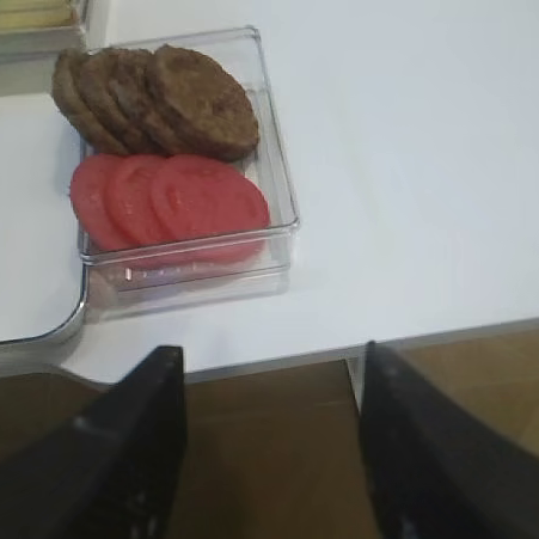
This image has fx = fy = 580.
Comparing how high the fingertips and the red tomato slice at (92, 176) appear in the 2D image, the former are lower.
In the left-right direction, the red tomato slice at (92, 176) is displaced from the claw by 11 cm to the left.
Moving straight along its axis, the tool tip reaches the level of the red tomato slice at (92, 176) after 25 cm.
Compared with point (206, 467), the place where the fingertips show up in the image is higher.
